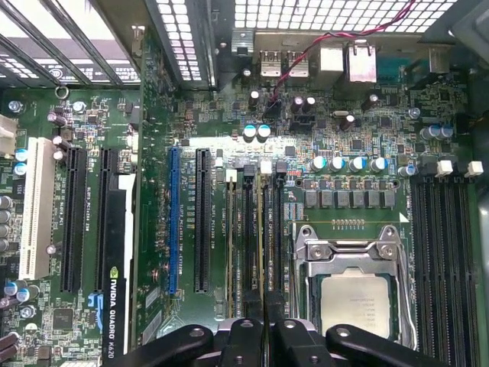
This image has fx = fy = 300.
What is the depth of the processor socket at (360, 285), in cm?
19.3
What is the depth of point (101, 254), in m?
0.18
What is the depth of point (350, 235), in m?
0.20
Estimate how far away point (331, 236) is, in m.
0.20
